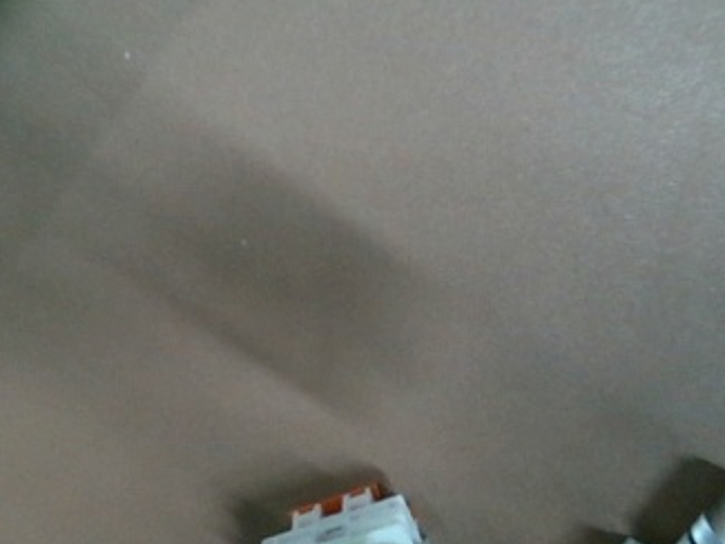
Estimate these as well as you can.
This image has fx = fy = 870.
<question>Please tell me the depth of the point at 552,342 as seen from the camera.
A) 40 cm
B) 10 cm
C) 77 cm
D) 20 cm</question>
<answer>D</answer>
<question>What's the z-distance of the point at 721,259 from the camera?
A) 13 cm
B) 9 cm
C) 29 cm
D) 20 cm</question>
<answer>D</answer>
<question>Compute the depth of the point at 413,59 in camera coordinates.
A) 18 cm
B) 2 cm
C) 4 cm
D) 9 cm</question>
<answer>A</answer>
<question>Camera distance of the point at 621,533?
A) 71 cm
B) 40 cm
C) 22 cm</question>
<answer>C</answer>
